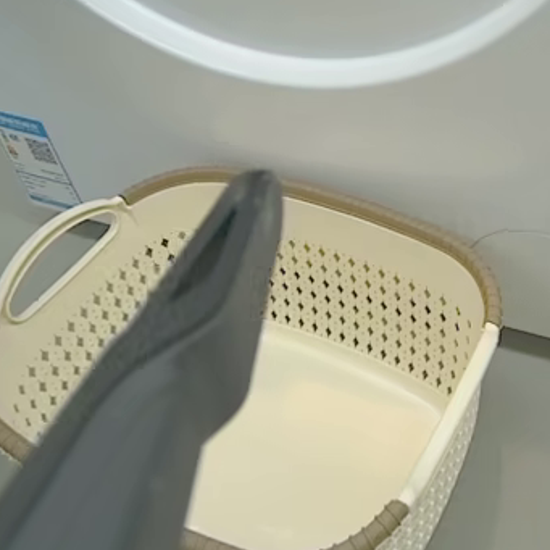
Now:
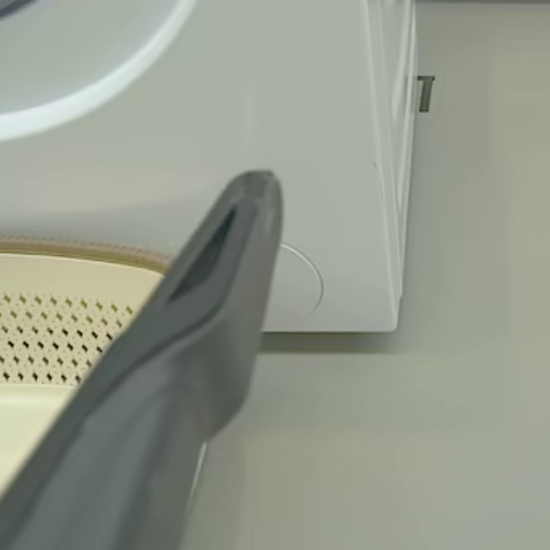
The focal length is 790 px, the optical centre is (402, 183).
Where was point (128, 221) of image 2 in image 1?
[426, 193]
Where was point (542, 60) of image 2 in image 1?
out of view
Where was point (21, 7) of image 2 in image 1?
out of view
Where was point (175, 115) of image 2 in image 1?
[510, 92]
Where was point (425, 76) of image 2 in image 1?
out of view
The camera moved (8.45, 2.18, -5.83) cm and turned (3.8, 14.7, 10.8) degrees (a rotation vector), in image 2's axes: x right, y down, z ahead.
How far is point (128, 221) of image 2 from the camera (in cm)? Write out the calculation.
In image 1: (426, 193)
Lens distortion: small
Corrected for the turn = (426, 193) rotated by (-3.8, -14.7, -10.8) degrees = (228, 261)
Disparity in x = 228 - 128 = 100 px
Pixels from centre = 228 - 402 = -174 px
Depth = (focal length * move right - pixels from centre * move ahead) / disparity = (790 * 8.45 - (-174) * (-5.83)) / 100 = (6675.5 - 1014.42) / 100 = 5661.08 / 100 = 56.6 cm
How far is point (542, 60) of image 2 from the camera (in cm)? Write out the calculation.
In image 1: out of view, so can't triangulate
Depth ~ 102.9 cm
